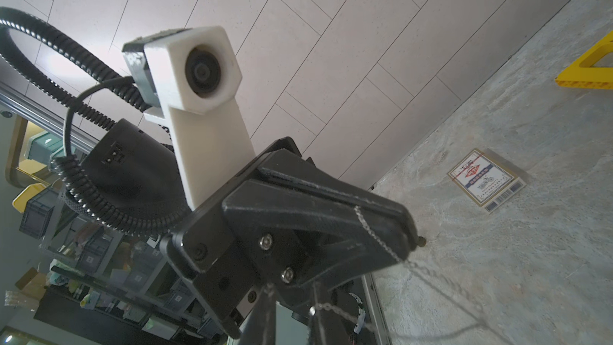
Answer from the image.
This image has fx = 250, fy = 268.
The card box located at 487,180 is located 41.5 cm from the end effector's fingertips.
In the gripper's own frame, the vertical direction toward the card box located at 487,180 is down.
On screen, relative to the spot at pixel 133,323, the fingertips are higher.
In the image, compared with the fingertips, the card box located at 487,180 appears higher.
